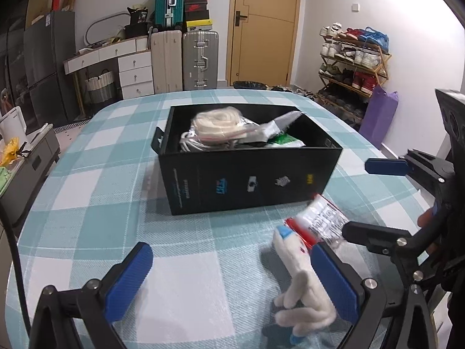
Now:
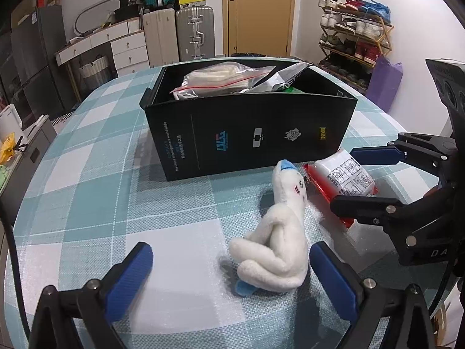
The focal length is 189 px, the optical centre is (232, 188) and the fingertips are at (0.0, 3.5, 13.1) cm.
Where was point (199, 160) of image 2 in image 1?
[201, 201]
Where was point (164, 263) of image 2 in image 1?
[168, 285]
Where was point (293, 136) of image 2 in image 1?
[283, 182]
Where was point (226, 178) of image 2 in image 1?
[223, 216]
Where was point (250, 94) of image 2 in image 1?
[249, 149]
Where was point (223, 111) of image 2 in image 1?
[225, 163]
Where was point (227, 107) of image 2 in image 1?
[228, 160]
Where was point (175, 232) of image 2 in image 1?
[179, 260]
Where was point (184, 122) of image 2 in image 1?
[191, 170]
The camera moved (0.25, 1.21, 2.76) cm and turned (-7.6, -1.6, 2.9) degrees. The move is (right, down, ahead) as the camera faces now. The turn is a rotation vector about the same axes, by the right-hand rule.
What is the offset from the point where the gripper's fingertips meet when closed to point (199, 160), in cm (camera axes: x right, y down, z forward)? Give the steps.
In image 1: (201, 201)
Lens distortion: small
Corrected for the turn = (201, 201) rotated by (7.6, 1.6, -2.9) degrees = (206, 177)
Parallax in y = 177 - 160 = 17 px
Pixels from centre = 177 - 188 = -11 px
Depth = (focal length * move down - pixels from centre * move ahead) / parallax = (189 * 1.21 - (-11) * 2.76) / 17 = (228.69 - (-30.36)) / 17 = 259.05 / 17 = 15.2 cm
Right of the camera = (x - centre x) * depth / focal length = (199 - 232) * 15.2 / 189 = -2.7 cm
Down from the camera = (y - centre y) * depth / focal length = (160 - 188) * 15.2 / 189 = -2.3 cm
Offset = (right, down, depth) - fingertips = (-2.7, -2.3, 15.2) - (0.0, 3.5, 13.1) = (-2.7, -5.8, 2.1) cm
Between the fingers? no
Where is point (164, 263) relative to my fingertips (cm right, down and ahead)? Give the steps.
In image 1: (168, 285)
Lens distortion: too large to triangulate
Depth: about 11.6 cm
Right of the camera: about -4.6 cm
Down from the camera: about 5.1 cm
Offset = (right, down, depth) - fingertips = (-4.6, 5.1, 11.6) - (0.0, 3.5, 13.1) = (-4.6, 1.6, -1.5) cm
Between the fingers? maybe
